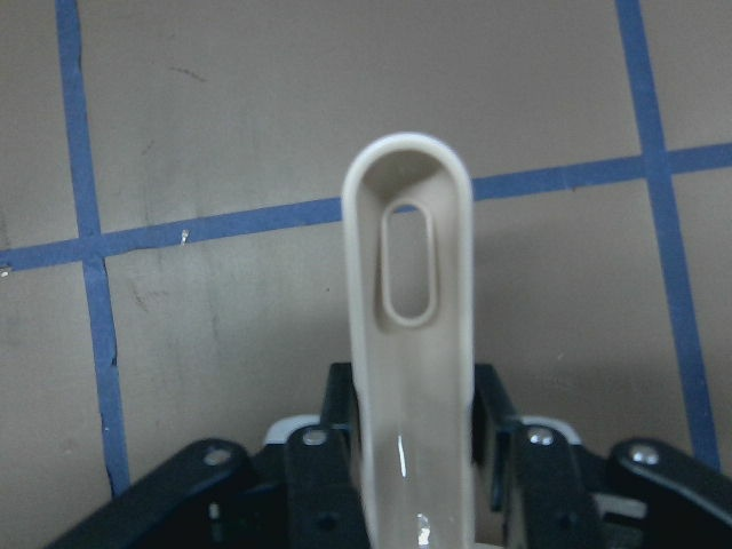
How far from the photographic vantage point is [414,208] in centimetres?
21.8

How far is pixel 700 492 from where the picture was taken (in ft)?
0.300

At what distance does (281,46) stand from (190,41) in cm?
4.1

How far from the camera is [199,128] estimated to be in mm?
228

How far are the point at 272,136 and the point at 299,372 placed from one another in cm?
10.0

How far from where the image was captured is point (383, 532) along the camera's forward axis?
0.521 feet

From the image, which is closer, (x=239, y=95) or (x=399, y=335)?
(x=399, y=335)

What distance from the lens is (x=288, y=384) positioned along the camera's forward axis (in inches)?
8.50

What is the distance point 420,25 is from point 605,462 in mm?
189

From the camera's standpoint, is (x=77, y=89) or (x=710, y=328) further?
(x=77, y=89)

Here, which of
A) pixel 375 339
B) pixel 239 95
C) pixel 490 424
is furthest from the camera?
pixel 239 95

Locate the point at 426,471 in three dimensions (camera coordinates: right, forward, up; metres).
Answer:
(0.017, 0.159, -0.060)

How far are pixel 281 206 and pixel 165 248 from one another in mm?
53

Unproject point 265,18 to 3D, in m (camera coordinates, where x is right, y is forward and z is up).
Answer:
(-0.046, 0.231, 0.111)

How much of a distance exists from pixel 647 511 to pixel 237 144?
0.196 meters

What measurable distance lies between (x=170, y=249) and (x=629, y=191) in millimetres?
191

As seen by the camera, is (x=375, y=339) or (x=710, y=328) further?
(x=710, y=328)

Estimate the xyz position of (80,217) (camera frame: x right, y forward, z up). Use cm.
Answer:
(-12.6, 22.9, 2.4)

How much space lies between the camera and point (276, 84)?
0.228 meters

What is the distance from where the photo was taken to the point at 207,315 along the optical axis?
0.221 metres

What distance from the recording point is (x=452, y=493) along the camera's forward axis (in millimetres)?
155

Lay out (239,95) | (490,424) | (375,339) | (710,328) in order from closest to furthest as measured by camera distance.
(490,424)
(375,339)
(710,328)
(239,95)

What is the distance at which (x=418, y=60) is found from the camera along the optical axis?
0.224 meters
